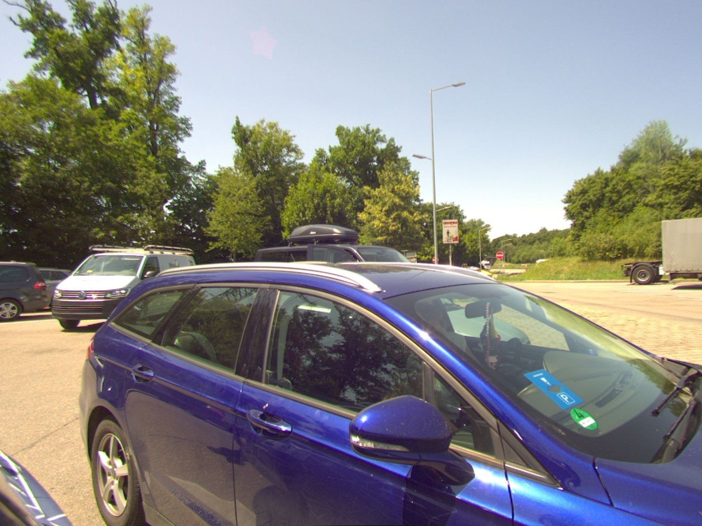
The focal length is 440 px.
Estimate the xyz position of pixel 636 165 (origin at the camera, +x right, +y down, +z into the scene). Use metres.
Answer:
(28.50, -9.46, 42.46)

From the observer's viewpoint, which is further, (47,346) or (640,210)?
(640,210)

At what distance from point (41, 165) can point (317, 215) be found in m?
18.0

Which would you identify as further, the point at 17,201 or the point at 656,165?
the point at 656,165

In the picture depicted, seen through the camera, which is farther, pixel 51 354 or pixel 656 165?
pixel 656 165

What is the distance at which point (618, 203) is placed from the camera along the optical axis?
142ft

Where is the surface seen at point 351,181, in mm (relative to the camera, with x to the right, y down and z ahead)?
(90, -13188, 72923)

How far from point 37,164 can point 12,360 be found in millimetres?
23389

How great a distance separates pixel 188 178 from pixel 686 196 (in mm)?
42484

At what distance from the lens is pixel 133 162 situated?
3054 cm

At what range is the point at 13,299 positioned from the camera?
1314 cm

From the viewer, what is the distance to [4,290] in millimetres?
13046

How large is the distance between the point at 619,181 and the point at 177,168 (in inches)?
1728

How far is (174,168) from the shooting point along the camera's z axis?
37396 millimetres

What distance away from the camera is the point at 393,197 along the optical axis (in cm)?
2409

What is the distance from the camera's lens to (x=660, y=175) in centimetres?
4366

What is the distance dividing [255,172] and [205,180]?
5047 mm

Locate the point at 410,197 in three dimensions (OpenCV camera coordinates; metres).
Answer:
(3.31, -3.55, 24.20)

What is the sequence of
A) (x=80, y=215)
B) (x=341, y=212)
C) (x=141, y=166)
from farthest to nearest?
(x=341, y=212), (x=141, y=166), (x=80, y=215)

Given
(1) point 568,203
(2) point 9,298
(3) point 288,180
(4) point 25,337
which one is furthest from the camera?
(3) point 288,180

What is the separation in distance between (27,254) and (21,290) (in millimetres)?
15286

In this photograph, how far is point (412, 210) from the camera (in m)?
24.2

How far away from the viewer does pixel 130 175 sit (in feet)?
93.2
